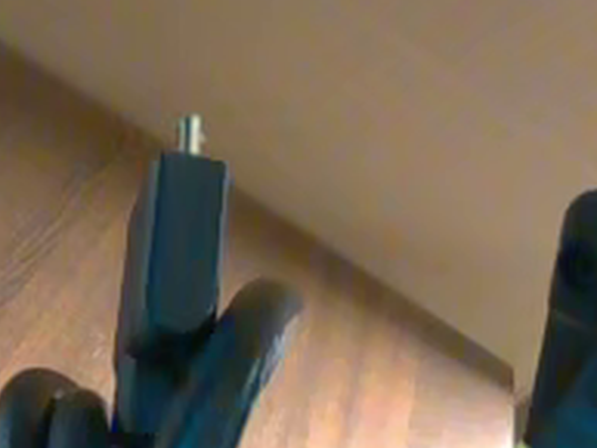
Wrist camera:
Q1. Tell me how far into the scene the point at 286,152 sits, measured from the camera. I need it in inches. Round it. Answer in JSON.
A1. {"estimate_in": 34}

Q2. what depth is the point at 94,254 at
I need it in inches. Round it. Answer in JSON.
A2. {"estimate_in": 28}

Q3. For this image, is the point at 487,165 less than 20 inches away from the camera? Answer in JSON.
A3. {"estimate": false}

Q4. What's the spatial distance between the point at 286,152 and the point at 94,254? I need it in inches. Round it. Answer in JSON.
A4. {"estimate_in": 9}

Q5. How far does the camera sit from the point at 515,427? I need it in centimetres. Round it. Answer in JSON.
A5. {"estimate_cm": 84}

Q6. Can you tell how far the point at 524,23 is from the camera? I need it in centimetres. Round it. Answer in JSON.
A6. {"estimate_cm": 78}

